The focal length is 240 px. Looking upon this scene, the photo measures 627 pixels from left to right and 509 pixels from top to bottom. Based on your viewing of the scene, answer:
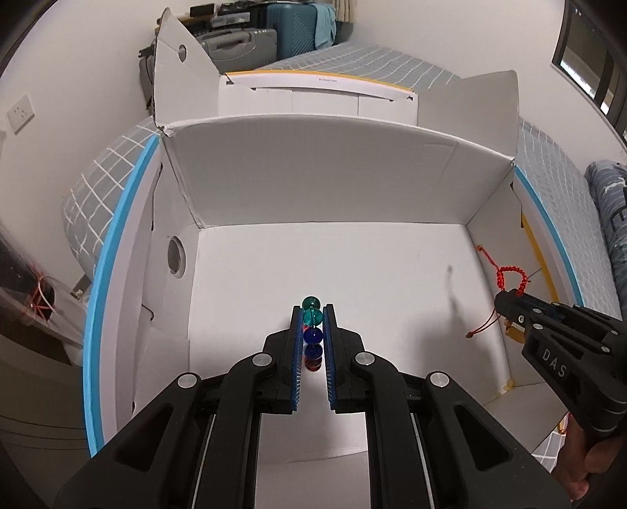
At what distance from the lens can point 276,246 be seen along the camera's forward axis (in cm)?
23.0

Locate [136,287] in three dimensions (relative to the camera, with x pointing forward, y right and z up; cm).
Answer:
(10.5, -9.6, -1.7)

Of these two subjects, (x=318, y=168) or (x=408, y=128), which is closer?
(x=408, y=128)

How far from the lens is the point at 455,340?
0.199m

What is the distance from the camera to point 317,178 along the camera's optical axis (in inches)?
7.71

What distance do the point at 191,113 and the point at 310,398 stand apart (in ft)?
0.937

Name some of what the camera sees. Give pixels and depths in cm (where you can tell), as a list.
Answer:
- open white cardboard box (314, 172): 19.0 cm
- multicoloured bead bracelet (312, 319)
- red cord (510, 274)

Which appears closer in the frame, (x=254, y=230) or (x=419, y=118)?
(x=254, y=230)

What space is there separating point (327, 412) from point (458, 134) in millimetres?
372

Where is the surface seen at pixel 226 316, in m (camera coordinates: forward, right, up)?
(0.192, -0.073, -0.051)

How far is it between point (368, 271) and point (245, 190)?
0.449 feet

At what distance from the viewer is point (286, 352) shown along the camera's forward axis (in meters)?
0.082

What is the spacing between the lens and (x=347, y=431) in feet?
0.507

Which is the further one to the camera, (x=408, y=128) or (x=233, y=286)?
(x=233, y=286)

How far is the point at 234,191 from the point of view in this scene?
0.196 m

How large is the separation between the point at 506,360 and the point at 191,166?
1.216ft

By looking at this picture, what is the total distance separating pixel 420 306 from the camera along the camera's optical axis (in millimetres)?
214

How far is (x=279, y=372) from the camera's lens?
0.073 m
